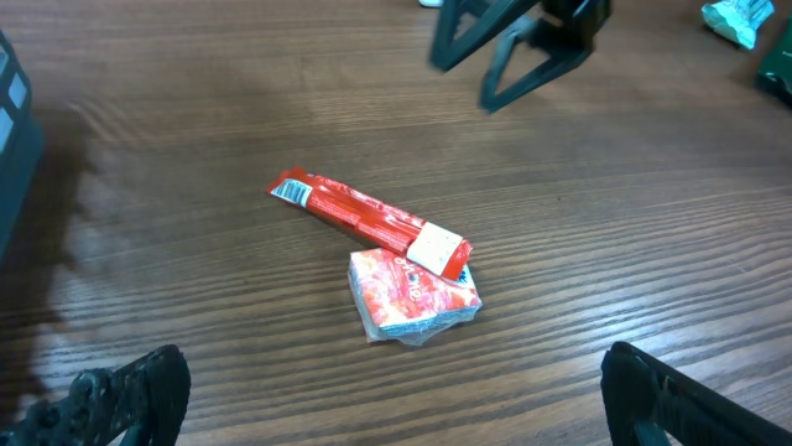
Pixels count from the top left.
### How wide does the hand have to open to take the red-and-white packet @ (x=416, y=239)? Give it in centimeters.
2.5 cm

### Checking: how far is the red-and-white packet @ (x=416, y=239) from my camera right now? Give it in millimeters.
251 mm

